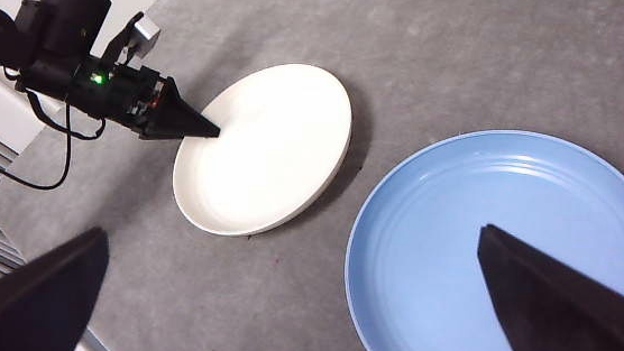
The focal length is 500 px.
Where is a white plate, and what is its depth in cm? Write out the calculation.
Location: (245, 181)
Edges: (192, 221), (334, 79)
Size in pixels = √((334 - 192)² + (221 - 79)²) = 201 px
True size ≈ 19.1 cm
Depth = focal length · true size / size in pixels = 500 · 19.1 / 201 = 47.5 cm
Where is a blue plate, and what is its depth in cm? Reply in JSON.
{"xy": [416, 295], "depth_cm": 35.8}
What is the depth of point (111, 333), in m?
0.478
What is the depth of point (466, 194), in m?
0.381
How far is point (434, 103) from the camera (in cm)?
45.6
